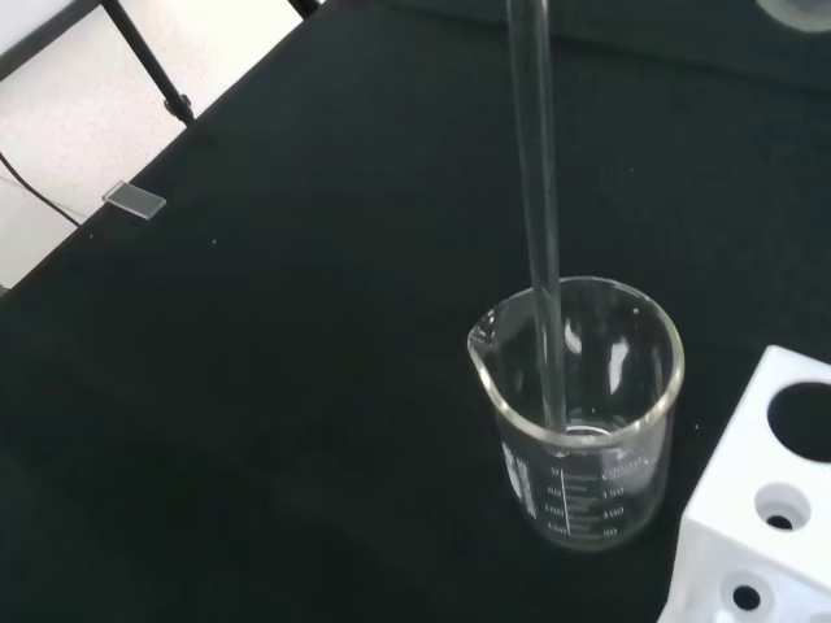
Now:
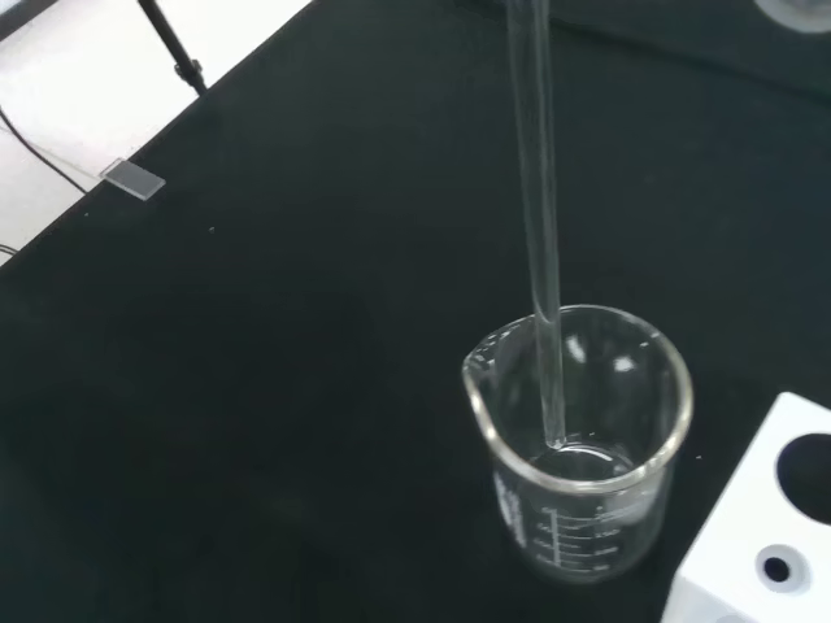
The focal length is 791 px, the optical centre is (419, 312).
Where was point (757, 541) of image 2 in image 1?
[756, 480]
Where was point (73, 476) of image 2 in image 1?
[92, 483]
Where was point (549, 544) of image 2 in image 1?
[560, 509]
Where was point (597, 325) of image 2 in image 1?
[593, 297]
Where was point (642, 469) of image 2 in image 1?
[640, 422]
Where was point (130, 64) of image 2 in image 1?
[118, 104]
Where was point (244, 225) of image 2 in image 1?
[245, 236]
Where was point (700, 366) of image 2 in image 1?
[693, 341]
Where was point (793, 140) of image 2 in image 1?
[768, 126]
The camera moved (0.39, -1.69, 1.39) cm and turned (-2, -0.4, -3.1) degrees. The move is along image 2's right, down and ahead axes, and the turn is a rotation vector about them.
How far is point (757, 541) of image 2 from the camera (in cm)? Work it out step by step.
Match in image 1: (756, 480)
Lens distortion: small
With the camera's turn undone = (756, 480) rotated by (2, 0.4, 3.1) degrees = (751, 470)
Parallax in y = 470 - 541 = -71 px
Pixels from centre = 470 - 312 = 158 px
Depth = (focal length × move down - pixels from centre × move ahead) / parallax = (791 × (-1.69) - 158 × 1.39) / (-71) = (-1336.79 - 219.62) / (-71) = -1556.41 / (-71) = 21.9 cm
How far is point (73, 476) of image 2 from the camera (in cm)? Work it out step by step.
Match in image 1: (92, 483)
Lens distortion: small
With the camera's turn undone = (92, 483) rotated by (2, 0.4, 3.1) degrees = (93, 436)
Parallax in y = 436 - 476 = -40 px
Pixels from centre = 436 - 312 = 124 px
Depth = (focal length × move down - pixels from centre × move ahead) / parallax = (791 × (-1.69) - 124 × 1.39) / (-40) = (-1336.79 - 172.36) / (-40) = -1509.15 / (-40) = 37.7 cm
